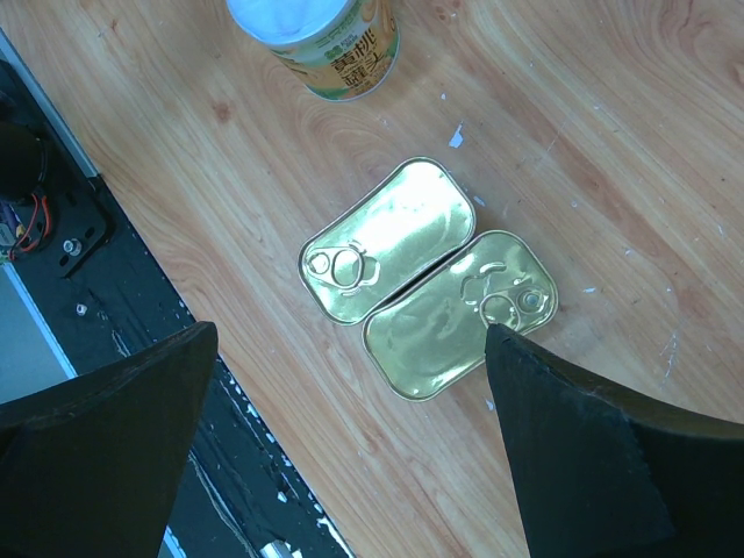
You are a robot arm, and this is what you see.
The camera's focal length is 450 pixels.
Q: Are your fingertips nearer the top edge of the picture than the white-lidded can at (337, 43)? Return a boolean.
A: false
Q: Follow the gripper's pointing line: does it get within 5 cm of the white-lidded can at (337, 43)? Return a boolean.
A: true
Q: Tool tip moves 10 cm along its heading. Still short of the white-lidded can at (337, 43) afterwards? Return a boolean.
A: true
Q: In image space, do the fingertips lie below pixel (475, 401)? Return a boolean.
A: false
